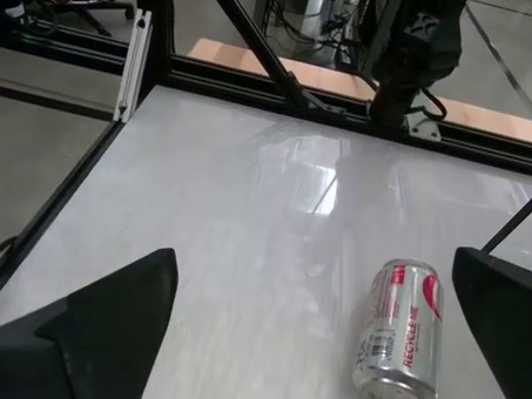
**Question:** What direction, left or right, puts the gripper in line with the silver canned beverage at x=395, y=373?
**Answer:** Looks like right.

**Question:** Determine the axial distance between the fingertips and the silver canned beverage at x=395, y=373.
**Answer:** Close to 0.120 m.

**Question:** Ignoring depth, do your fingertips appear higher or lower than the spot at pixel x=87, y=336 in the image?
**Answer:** The fingertips are higher in the image.

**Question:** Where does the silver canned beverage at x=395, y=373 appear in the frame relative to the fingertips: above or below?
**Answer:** The silver canned beverage at x=395, y=373 appears below the fingertips in the frame.

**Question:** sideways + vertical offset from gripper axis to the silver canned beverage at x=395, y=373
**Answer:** The gripper should go 0.073 m to the right and 0.156 m down.

